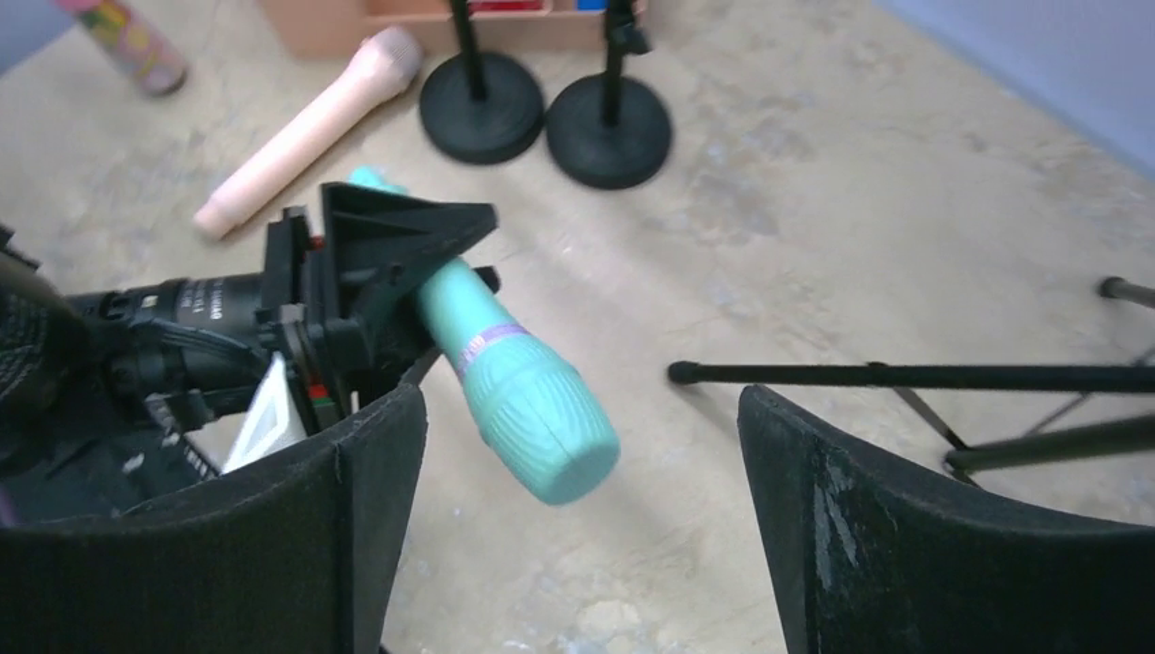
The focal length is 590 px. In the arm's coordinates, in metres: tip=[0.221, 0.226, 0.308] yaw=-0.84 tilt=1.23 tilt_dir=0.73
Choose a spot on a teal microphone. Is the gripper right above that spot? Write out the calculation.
Teal microphone: at (540, 416)
Going straight down, the gripper lands at: (584, 438)
Offset right in the picture ≈ -0.015 m
Offset up in the picture ≈ 0.008 m
Picture right, in the arm's axes = (cos(yaw), sin(yaw)) = (cos(-0.84), sin(-0.84)) = (0.667, -0.745)
Picture up, in the arm's axes = (-sin(yaw), cos(yaw)) = (0.745, 0.667)
Move = offset right × picture right + offset up × picture up = -0.015 × (0.667, -0.745) + 0.008 × (0.745, 0.667) = (-0.004, 0.017) m
Goal = tip + move = (0.221, 0.226) + (-0.004, 0.017) = (0.217, 0.243) m
Distance to move = √((-0.004)² + 0.017²) = 0.017 m
Lined up (within 0.02 m)? 0.017 < 0.02, so yes
